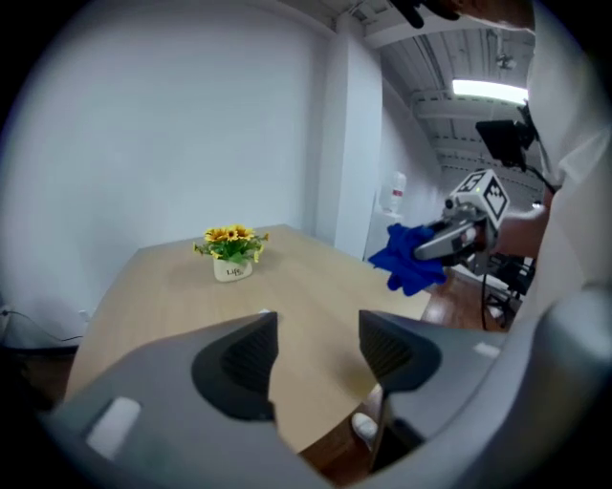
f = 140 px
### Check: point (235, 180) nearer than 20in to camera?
No

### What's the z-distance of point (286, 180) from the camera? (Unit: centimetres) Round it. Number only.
91

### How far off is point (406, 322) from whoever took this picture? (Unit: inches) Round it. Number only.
3

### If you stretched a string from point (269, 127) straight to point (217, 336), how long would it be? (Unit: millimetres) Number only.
996

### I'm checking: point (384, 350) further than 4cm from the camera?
Yes

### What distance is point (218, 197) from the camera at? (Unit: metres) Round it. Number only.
0.68

